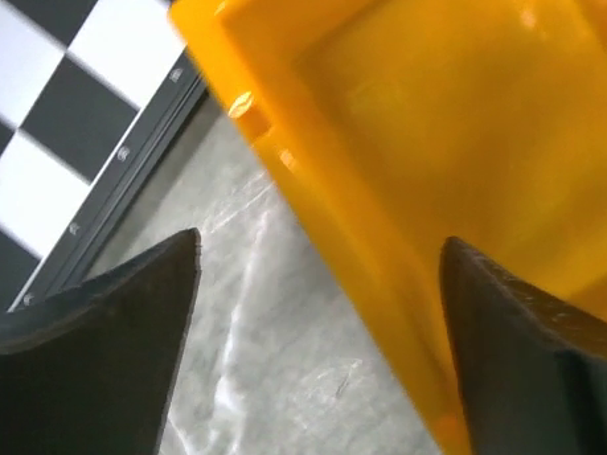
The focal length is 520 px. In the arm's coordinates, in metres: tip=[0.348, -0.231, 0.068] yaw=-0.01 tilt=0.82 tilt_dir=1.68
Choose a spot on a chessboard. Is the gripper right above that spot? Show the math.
Chessboard: pixel (60, 83)
Where the gripper would land: (341, 220)
Gap right in the image ~ -0.103 m
Gap up in the image ~ 0.051 m
Image right, in the arm's axes = (cos(yaw), sin(yaw)) = (cos(-0.01), sin(-0.01)) = (1.000, -0.010)
Image up, in the arm's axes = (-sin(yaw), cos(yaw)) = (0.010, 1.000)
Move = gap right * image right + gap up * image up = -0.103 * (1.000, -0.010) + 0.051 * (0.010, 1.000) = (-0.102, 0.052) m
New position = tip + move = (0.348, -0.231) + (-0.102, 0.052) = (0.246, -0.179) m
Length of the move = sqrt((-0.102)**2 + 0.052**2) = 0.114 m
Lined up (within 0.02 m)? 0.114 >= 0.02, so no
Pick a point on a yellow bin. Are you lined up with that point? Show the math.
Yellow bin: pixel (497, 54)
Where the gripper would land: (341, 220)
Gap right in the image ~ 0.057 m
Gap up in the image ~ 0.063 m
Image right, in the arm's axes = (cos(yaw), sin(yaw)) = (cos(-0.01), sin(-0.01)) = (1.000, -0.010)
Image up, in the arm's axes = (-sin(yaw), cos(yaw)) = (0.010, 1.000)
Move = gap right * image right + gap up * image up = 0.057 * (1.000, -0.010) + 0.063 * (0.010, 1.000) = (0.058, 0.062) m
New position = tip + move = (0.348, -0.231) + (0.058, 0.062) = (0.406, -0.169) m
Length of the move = sqrt(0.058**2 + 0.062**2) = 0.085 m
Lined up (within 0.02 m)? 0.085 >= 0.02, so no
